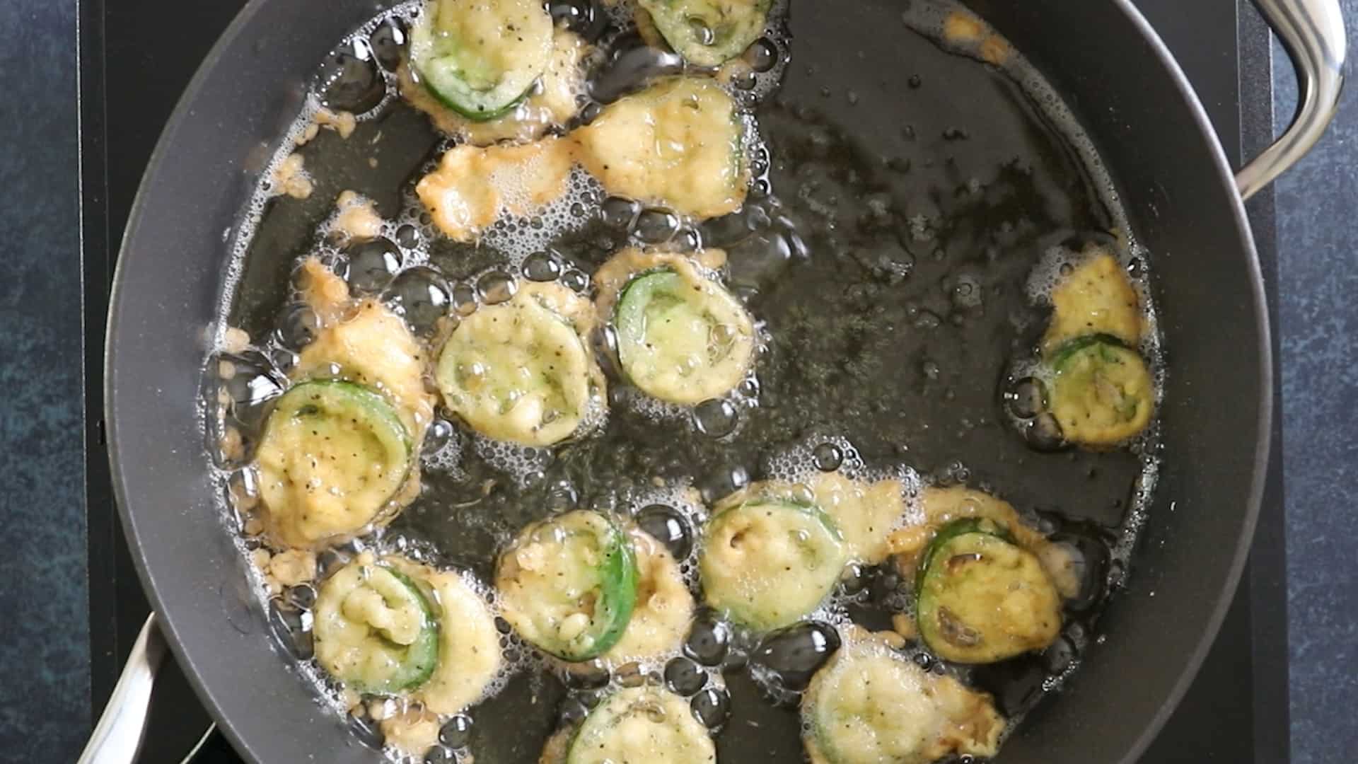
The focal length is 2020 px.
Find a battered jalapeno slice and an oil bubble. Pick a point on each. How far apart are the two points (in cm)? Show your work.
Battered jalapeno slice: at (670, 147), depth ≈ 45.3 cm
Oil bubble: at (795, 654), depth ≈ 45.7 cm
Difference across the image ≈ 11.8 cm
Depth difference = 45.7 − 45.3 = 0.4 cm
Straight-line distance = √(difference across the image² + depth difference²) = √(11.8² + 0.4²) = 11.8 cm
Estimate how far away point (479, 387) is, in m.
0.452
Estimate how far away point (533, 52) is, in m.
0.449
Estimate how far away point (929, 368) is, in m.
0.458
